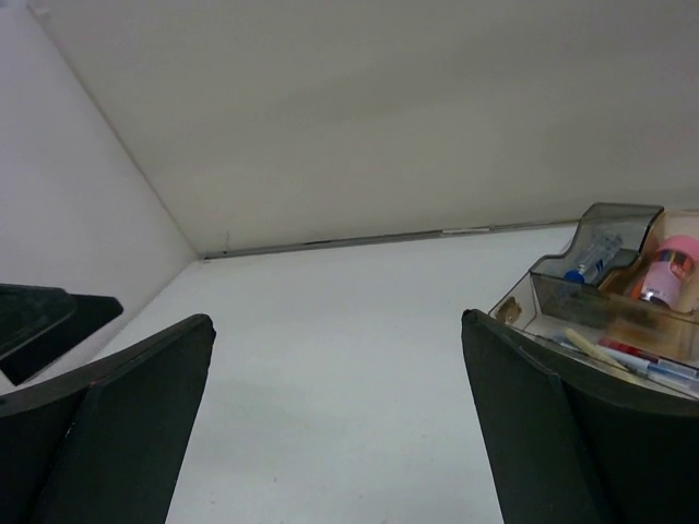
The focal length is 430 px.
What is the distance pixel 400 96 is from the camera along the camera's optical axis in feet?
2.132

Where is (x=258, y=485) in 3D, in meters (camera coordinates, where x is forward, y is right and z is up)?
(0.456, -0.099, -0.234)

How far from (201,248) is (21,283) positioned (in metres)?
0.376

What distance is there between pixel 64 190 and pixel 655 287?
36.86 inches

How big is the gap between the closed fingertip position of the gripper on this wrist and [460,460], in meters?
0.319

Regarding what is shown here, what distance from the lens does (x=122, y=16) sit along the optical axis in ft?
2.403

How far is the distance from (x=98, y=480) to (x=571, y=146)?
66.9 centimetres

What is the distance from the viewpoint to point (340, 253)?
809 millimetres

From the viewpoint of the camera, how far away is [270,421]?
1.719 ft

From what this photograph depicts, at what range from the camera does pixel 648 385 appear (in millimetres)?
393

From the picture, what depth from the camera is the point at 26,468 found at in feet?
0.213

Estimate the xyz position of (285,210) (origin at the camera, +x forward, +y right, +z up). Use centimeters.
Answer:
(86.8, -13.3, 11.1)

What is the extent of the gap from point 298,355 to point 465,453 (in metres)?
0.278

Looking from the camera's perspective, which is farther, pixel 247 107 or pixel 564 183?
pixel 247 107

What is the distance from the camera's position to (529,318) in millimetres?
505

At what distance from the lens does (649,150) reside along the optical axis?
0.573 meters

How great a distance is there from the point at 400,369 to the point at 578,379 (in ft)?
1.467

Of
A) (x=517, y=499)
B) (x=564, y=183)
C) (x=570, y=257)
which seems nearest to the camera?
(x=517, y=499)

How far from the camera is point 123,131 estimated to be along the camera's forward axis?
0.894 meters

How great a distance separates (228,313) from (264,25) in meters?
0.474

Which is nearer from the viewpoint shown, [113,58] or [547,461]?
[547,461]

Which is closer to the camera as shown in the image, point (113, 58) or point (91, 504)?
point (91, 504)

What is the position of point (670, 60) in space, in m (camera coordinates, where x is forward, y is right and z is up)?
(0.509, 0.380, 0.244)

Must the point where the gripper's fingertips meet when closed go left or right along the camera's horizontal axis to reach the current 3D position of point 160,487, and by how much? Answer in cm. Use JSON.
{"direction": "left", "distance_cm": 4.3}

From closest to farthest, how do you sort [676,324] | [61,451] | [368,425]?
[61,451], [676,324], [368,425]

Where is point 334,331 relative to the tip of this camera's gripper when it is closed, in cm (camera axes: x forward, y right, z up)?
(47.6, -1.9, -7.6)

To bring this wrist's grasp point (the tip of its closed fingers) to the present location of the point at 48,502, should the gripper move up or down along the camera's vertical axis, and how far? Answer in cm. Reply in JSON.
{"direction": "down", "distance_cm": 2.0}
